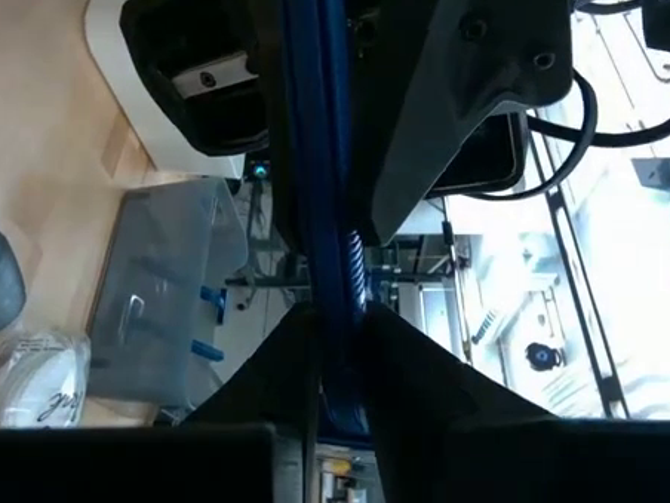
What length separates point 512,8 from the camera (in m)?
0.109

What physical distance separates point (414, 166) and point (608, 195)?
12.127 ft

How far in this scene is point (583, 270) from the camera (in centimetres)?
351.2

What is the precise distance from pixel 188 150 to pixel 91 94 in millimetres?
106

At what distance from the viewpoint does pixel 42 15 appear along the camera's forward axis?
11.21 inches

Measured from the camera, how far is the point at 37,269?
285 mm

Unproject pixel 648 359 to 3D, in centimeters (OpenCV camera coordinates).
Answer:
(184.4, 63.8, 297.7)

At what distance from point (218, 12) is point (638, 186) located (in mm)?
3557

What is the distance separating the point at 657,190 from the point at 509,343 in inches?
68.56

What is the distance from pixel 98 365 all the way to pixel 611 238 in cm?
357.0

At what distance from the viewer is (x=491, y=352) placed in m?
4.314

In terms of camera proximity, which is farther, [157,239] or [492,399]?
[157,239]

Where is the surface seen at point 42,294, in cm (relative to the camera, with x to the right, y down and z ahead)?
(-18.3, 2.7, 28.8)

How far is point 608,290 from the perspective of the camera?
329.8 cm

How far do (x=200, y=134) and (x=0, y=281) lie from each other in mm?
108

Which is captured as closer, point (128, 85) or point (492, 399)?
point (492, 399)

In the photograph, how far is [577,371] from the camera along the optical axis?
12.092 feet

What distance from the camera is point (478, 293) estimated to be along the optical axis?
4289 millimetres

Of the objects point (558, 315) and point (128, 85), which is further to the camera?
point (558, 315)

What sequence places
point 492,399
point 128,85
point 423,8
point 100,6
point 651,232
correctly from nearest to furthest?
point 492,399 < point 423,8 < point 100,6 < point 128,85 < point 651,232

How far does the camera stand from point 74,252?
0.323m

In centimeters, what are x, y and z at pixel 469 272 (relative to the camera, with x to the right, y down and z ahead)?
(115.6, 17.8, 429.7)

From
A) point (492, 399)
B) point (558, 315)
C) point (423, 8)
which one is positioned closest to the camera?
point (492, 399)
